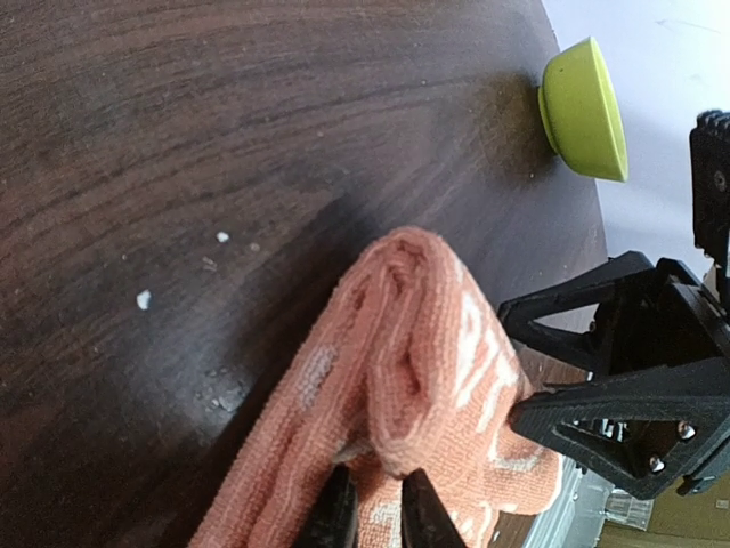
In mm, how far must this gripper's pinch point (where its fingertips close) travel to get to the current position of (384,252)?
61

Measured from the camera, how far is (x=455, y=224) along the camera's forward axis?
5.70 inches

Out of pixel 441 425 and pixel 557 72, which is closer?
pixel 441 425

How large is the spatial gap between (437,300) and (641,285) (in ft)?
0.415

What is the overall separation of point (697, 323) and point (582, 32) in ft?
1.325

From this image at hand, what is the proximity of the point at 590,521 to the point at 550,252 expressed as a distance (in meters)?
0.481

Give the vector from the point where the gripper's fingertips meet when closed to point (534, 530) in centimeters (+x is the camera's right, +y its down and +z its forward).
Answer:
(12.0, 13.3, 14.1)

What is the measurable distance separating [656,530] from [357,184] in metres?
0.837

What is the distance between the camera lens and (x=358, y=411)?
8.1 centimetres

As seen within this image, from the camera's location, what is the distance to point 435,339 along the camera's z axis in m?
0.080

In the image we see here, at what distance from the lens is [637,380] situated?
104mm

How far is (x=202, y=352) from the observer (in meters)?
0.073

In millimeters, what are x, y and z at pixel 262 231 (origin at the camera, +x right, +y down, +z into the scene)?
(-25, -12, 84)

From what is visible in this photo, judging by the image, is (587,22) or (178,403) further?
(587,22)

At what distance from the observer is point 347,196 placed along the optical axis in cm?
10.4

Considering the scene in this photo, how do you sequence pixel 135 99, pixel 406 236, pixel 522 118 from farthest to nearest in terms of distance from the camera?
pixel 522 118, pixel 406 236, pixel 135 99

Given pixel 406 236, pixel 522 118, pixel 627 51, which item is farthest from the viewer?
pixel 627 51

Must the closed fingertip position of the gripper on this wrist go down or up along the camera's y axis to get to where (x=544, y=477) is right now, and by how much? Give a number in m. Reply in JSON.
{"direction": "down", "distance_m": 0.024}

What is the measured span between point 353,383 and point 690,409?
108mm

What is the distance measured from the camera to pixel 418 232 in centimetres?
9.7

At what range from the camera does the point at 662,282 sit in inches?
5.93

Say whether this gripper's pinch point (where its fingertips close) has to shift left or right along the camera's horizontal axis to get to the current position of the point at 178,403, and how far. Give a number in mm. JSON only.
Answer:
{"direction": "left", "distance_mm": 41}

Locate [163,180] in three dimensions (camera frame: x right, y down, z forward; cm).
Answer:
(-4.2, -2.1, 6.7)

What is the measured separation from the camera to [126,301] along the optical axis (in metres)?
0.061

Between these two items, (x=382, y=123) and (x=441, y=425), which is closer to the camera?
(x=441, y=425)

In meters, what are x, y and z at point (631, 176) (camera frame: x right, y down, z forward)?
(0.334, -0.141, 0.410)

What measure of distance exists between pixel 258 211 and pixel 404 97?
0.073 metres
